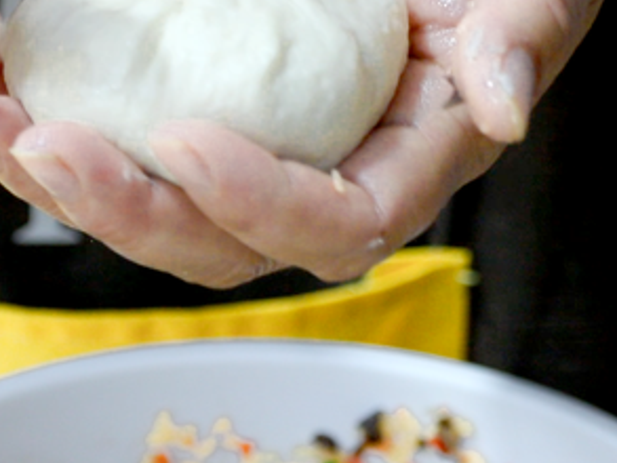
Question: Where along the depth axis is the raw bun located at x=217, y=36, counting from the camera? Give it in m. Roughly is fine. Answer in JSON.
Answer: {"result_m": 0.26}

